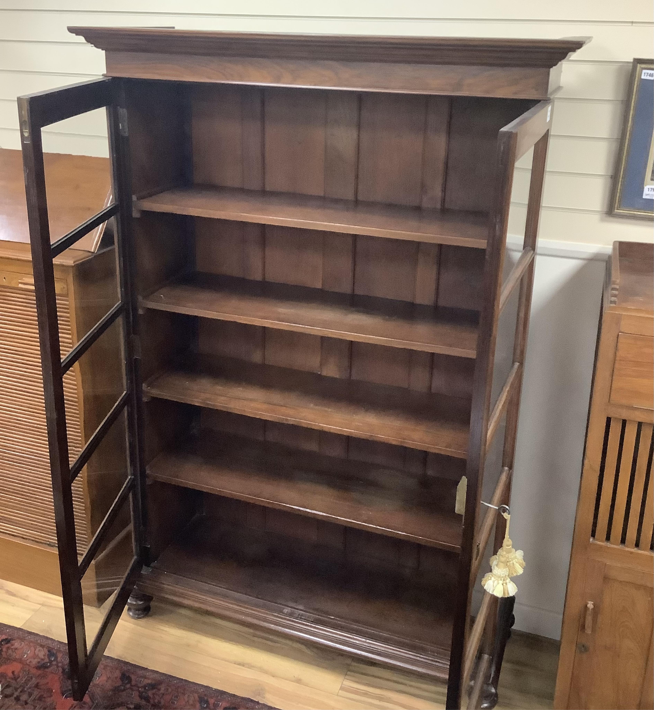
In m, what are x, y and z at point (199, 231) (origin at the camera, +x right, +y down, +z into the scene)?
(-0.36, -0.35, 2.08)

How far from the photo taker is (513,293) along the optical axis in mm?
1661

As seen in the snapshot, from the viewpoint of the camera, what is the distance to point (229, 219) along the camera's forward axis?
1.79m

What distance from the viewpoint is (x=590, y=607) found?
1726mm

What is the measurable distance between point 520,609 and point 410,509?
64 cm

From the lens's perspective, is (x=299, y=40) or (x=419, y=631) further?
(x=419, y=631)

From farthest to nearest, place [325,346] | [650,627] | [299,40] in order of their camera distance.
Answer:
[325,346] > [650,627] > [299,40]

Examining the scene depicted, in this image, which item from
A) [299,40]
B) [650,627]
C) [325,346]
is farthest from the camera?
[325,346]

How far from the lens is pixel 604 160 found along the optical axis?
181 cm

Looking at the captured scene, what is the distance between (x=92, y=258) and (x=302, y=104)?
2.16 ft

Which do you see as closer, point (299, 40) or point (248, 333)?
point (299, 40)

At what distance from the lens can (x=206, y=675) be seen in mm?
2020

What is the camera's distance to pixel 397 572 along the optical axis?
2.18 metres

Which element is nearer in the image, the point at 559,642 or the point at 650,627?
the point at 650,627

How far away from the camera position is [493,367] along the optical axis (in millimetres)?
1468

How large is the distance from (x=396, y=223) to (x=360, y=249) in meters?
0.31

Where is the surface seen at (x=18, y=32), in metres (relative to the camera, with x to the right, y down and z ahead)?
(-0.94, -0.99, 2.22)

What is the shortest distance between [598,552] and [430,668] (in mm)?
523

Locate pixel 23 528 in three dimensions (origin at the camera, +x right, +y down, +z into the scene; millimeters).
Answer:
(-943, 538, 2254)

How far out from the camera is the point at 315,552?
7.39 feet

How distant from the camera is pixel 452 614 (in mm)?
2002

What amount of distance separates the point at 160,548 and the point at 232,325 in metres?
0.71

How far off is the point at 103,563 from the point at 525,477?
121cm
